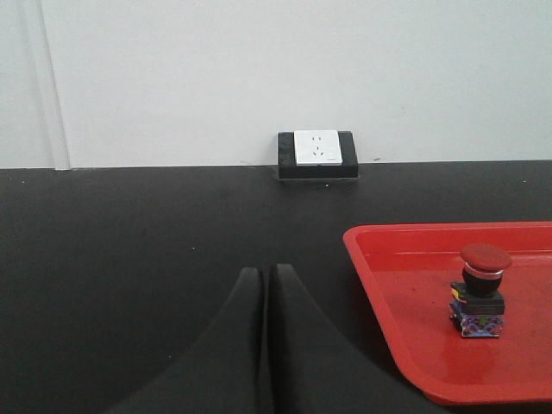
[request] Is the spot at pixel (86, 27) nearer than 40 centimetres to the camera or not? Write 1 for yes and 0 for no.
[reply] 0
[request] Of the spot at pixel (269, 258) and the spot at pixel (45, 316), which one is farther from the camera?
[reply] the spot at pixel (269, 258)
[request] What's the camera's distance to the spot at pixel (51, 342), in centimetres? No need to be exact. Write numbers in words.
[reply] thirty-nine centimetres
[request] How far away does the spot at pixel (169, 76) sit from the point where this was shot, in centimetres? No need to be exact. Write numbers in words.
[reply] eighty-one centimetres
[request] I need to know if the spot at pixel (15, 136) is closer than 60 centimetres to the camera. Write 1 for yes and 0 for no.
[reply] 0
[request] Less than 60 centimetres from the camera: is that where the spot at pixel (177, 302) is? Write 1 for yes and 0 for no.
[reply] 1
